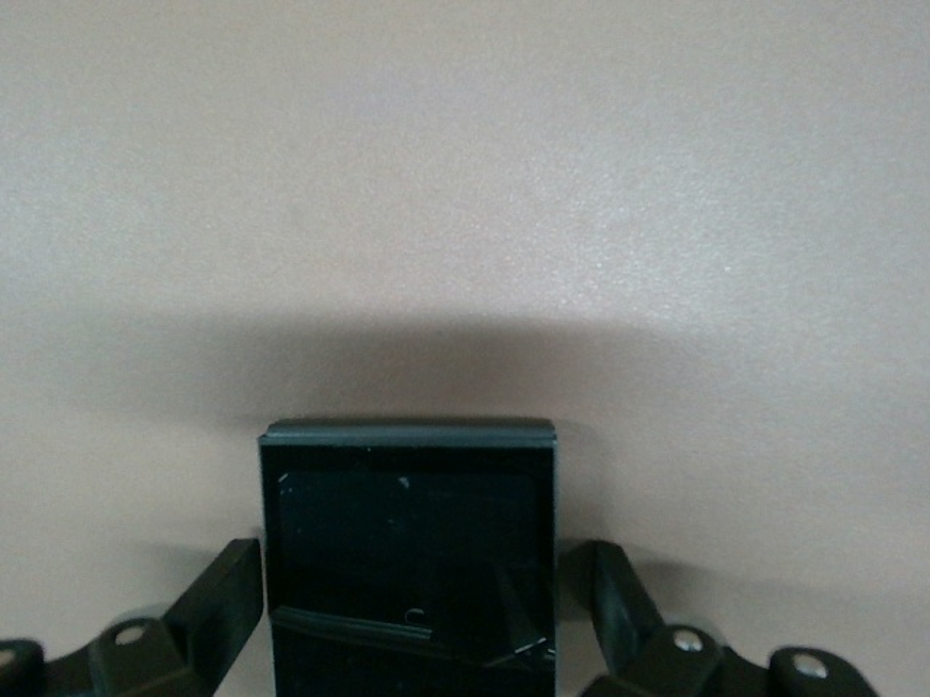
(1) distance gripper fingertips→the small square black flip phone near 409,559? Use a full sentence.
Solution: The Euclidean distance from the gripper fingertips to the small square black flip phone near 409,559 is 3.3 cm.
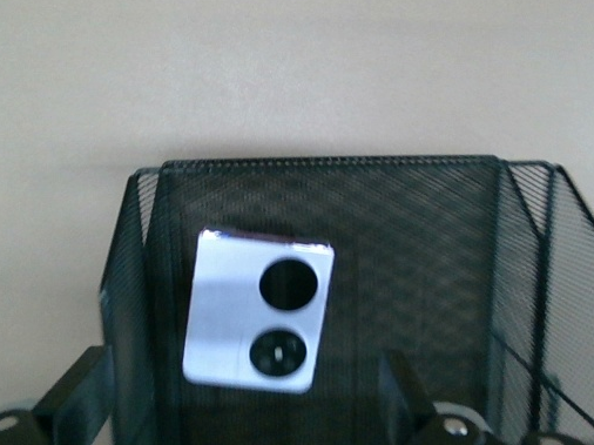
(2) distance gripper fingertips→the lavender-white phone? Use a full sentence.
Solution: The Euclidean distance from the gripper fingertips to the lavender-white phone is 8.3 cm.
